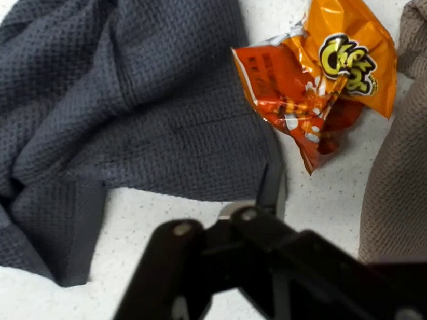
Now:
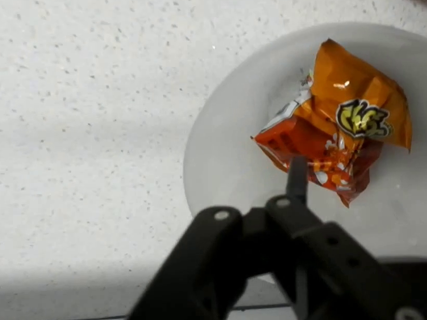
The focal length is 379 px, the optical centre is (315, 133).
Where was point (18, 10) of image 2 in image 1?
[76, 304]
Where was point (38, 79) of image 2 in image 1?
out of view
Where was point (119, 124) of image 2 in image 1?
out of view
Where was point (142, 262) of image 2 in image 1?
out of view
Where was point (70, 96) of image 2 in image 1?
out of view
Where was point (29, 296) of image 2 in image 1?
out of view
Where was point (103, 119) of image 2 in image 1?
out of view
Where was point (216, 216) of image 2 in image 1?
on the gripper
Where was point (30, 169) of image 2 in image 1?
out of view
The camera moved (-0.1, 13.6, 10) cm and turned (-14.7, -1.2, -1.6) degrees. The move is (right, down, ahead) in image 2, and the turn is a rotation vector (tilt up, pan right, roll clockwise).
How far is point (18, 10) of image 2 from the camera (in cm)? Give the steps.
In image 1: (76, 304)
Lens distortion: small
With the camera's turn undone = (76, 304) rotated by (14.7, 1.2, 1.6) degrees = (101, 190)
Parallax in y = 190 - 10 = 180 px
Pixels from centre = 190 - 133 = 57 px
Depth = (focal length * move down - pixels from centre * move ahead) / parallax = (379 * 13.6 - 57 * 10) / 180 = (5154.4 - 570) / 180 = 4584.4 / 180 = 25.5 cm
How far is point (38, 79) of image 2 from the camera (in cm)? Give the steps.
In image 1: out of view, so can't triangulate
Estimated depth ≈ 28.0 cm
